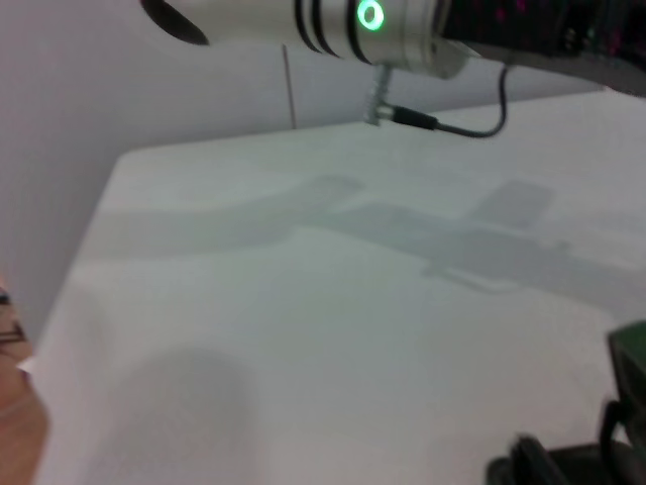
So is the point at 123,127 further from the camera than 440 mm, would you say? Yes.
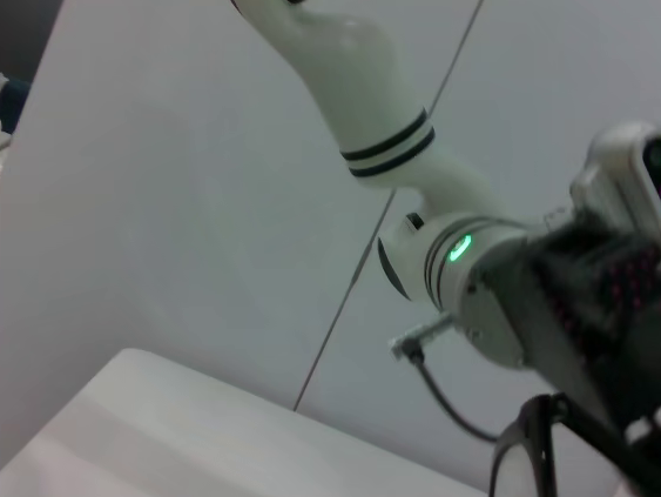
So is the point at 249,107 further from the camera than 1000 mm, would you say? No.
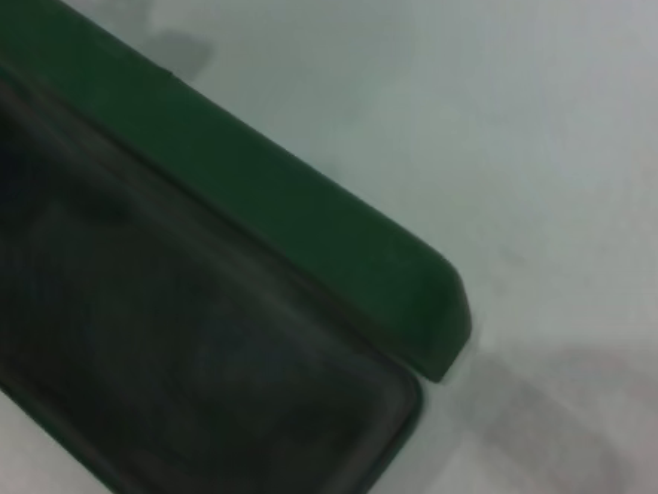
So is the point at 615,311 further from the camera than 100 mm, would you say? Yes.
